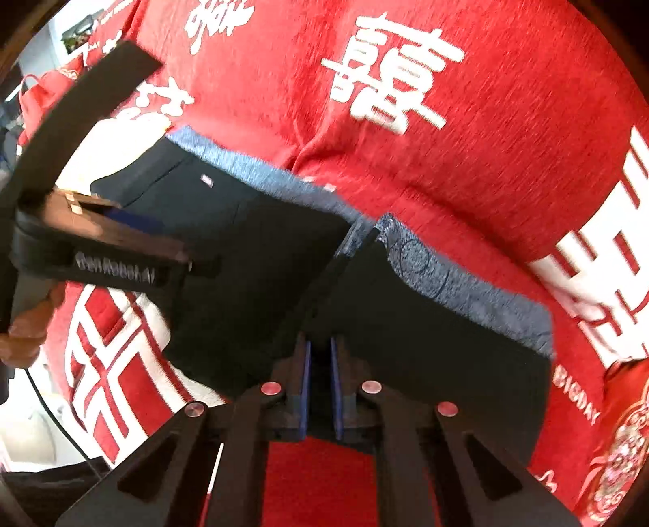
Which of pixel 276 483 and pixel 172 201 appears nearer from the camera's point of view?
pixel 276 483

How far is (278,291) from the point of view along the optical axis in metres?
0.196

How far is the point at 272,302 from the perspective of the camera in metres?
0.190

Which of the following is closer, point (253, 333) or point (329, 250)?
point (253, 333)

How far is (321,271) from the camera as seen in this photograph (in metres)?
0.207

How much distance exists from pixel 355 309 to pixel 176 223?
8.18 inches

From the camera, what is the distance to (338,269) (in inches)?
8.14

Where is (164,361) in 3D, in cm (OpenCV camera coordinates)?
(-13.3, 7.3, 17.7)

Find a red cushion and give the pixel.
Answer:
[621,446]

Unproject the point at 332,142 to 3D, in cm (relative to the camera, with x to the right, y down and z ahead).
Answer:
(1.7, -17.3, 29.1)

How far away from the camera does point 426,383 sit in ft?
0.513

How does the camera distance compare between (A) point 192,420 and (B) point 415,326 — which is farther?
(B) point 415,326

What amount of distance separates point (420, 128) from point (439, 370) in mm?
227

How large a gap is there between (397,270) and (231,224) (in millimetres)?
164

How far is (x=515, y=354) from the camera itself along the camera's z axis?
0.539 ft

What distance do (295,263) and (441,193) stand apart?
188 mm

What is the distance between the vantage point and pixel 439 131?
198mm

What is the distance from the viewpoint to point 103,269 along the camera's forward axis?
87 mm
